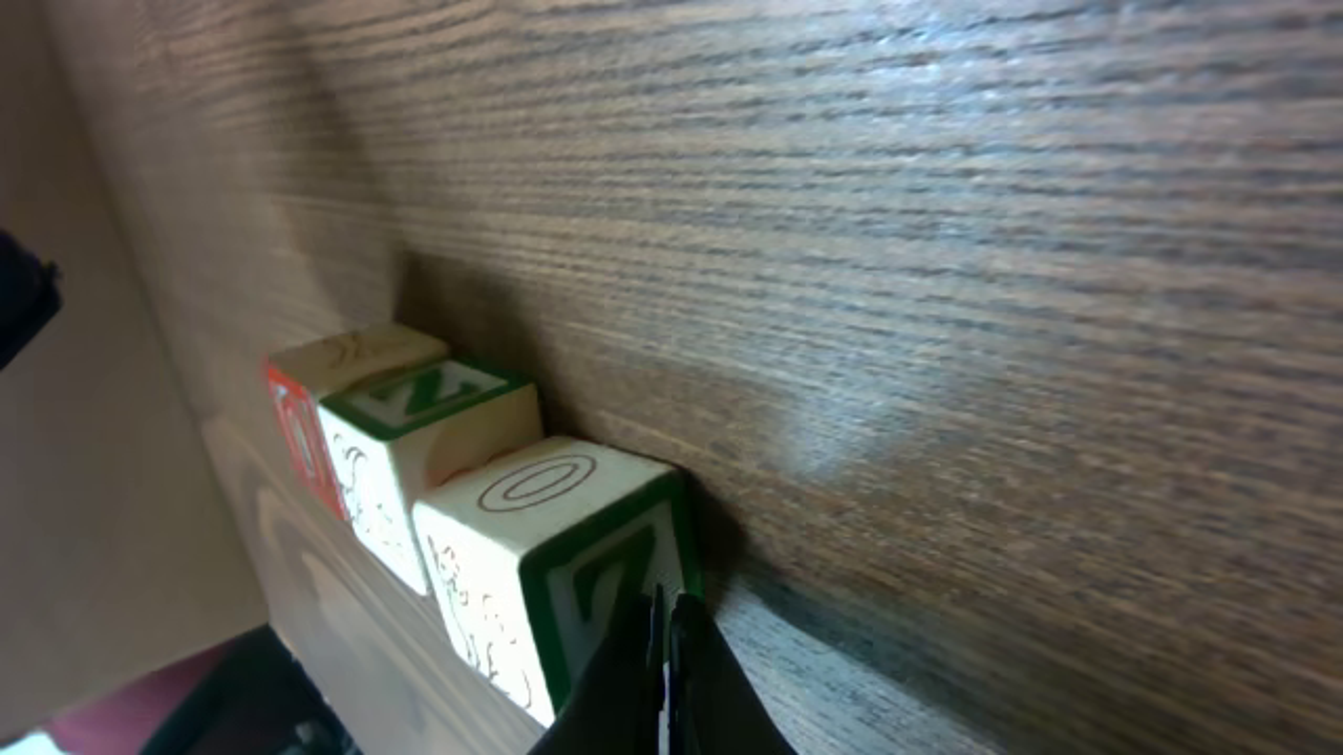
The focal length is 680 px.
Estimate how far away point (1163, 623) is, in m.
0.060
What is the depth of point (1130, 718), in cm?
6.5
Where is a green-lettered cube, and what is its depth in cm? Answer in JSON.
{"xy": [552, 531], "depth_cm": 8.9}
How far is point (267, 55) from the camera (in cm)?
16.5
